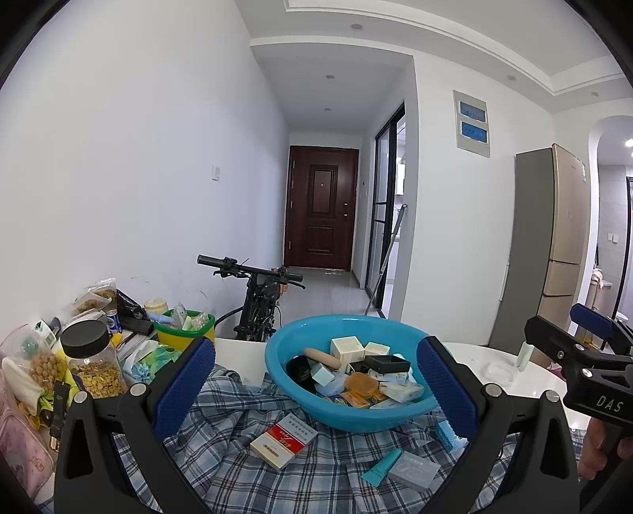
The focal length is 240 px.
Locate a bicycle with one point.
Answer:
(257, 301)

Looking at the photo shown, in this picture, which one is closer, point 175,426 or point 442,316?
point 175,426

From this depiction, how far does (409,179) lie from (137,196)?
1661 millimetres

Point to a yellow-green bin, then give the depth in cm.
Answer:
(186, 328), 44.4 cm

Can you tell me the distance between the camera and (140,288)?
2.274 ft

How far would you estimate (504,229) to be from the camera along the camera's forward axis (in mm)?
1492

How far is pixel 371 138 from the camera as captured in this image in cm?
305.5

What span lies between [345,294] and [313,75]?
2677mm

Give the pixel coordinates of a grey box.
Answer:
[414,471]

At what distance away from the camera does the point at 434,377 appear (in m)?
0.086

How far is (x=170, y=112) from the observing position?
689 millimetres

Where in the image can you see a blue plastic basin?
[285,372]

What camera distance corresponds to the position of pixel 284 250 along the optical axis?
4297 mm

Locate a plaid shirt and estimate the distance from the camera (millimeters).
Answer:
(317, 475), 239 millimeters

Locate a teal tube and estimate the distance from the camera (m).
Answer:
(382,467), 0.241 m

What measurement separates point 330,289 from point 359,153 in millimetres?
2388

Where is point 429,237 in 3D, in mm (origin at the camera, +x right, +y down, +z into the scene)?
(781, -208, 1544)

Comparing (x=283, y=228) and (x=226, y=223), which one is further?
(x=283, y=228)

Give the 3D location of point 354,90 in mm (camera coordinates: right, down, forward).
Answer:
(418, -1927, 2116)

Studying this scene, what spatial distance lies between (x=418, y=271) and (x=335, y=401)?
1433 mm

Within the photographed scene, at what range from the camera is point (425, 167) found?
1.432m

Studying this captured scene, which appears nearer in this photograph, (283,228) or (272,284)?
(272,284)

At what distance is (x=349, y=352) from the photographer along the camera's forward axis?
47.4 centimetres
